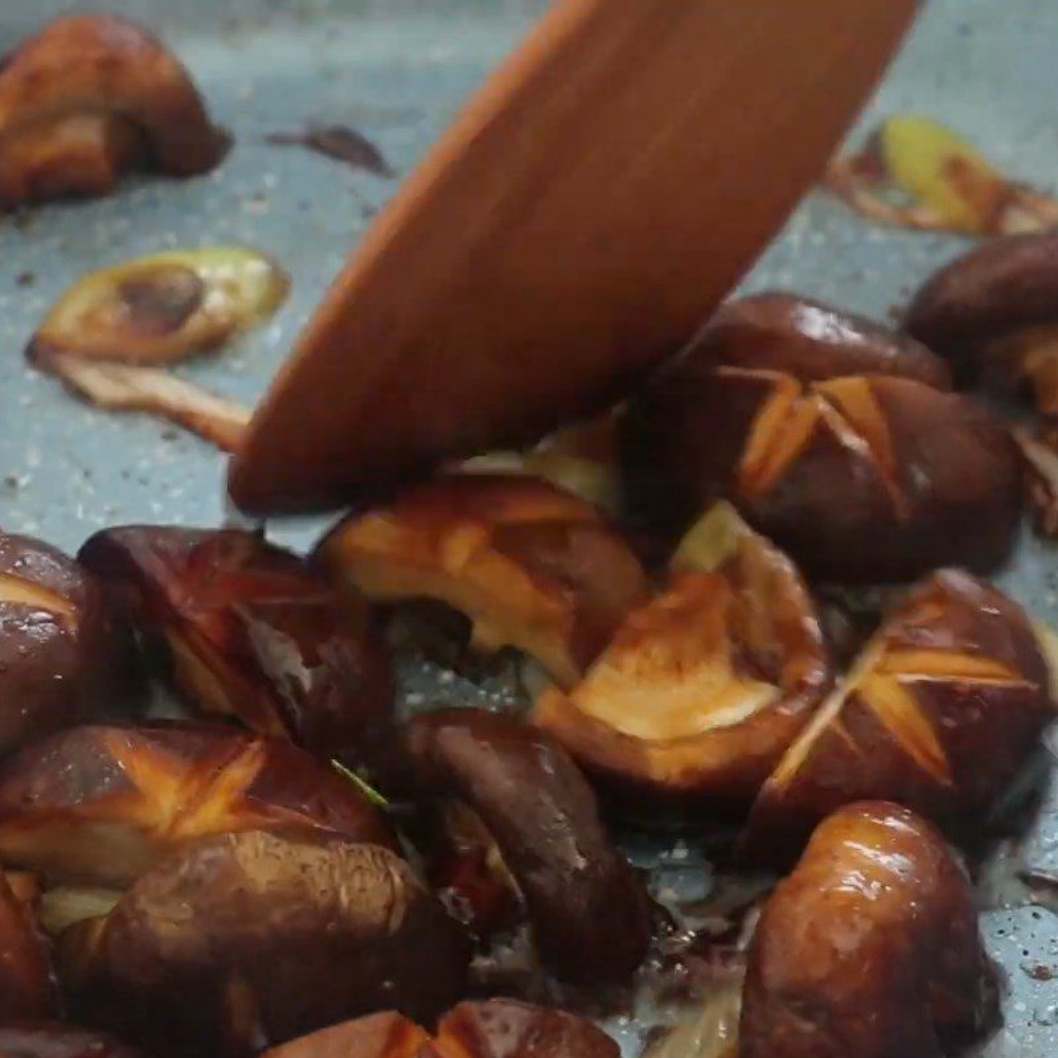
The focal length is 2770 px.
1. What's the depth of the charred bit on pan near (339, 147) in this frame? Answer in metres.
0.352 metres.
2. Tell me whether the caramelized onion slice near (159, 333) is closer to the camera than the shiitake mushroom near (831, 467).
No.
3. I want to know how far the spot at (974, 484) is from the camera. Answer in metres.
0.284 metres.
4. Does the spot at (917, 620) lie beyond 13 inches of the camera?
No.
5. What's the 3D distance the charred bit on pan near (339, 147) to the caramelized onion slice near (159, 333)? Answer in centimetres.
4.3 centimetres.
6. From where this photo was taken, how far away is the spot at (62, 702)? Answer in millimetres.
267 millimetres.
